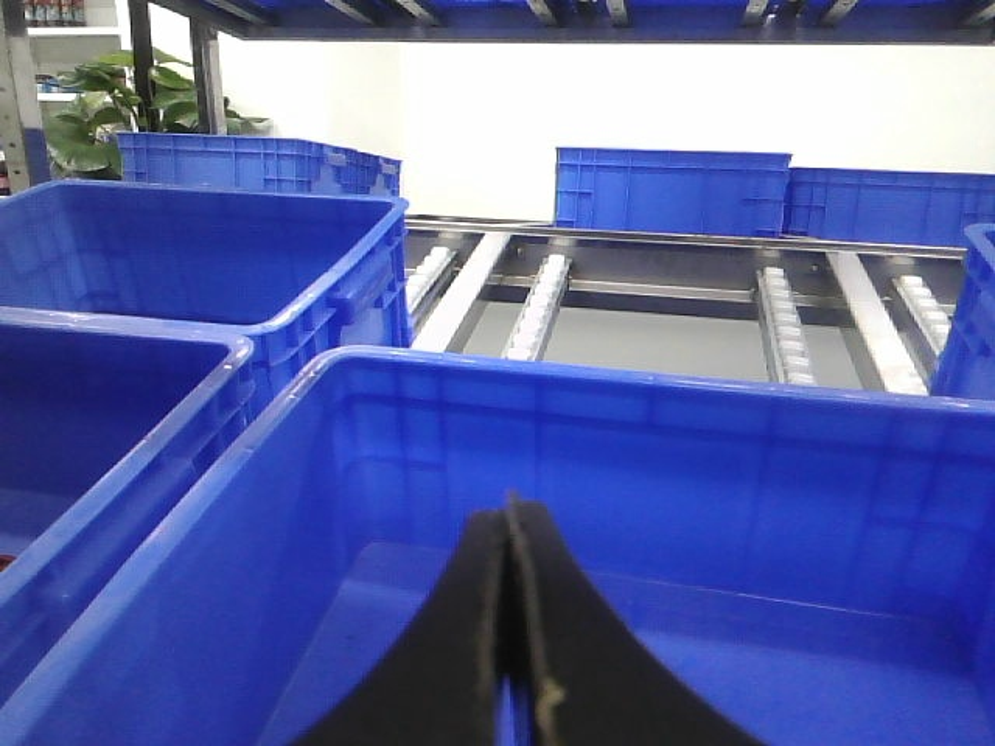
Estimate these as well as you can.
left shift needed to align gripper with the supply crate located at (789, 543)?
No.
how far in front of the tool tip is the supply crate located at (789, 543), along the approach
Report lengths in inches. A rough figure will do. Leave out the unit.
13
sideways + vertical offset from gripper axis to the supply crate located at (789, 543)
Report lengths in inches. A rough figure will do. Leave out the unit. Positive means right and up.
7, -8
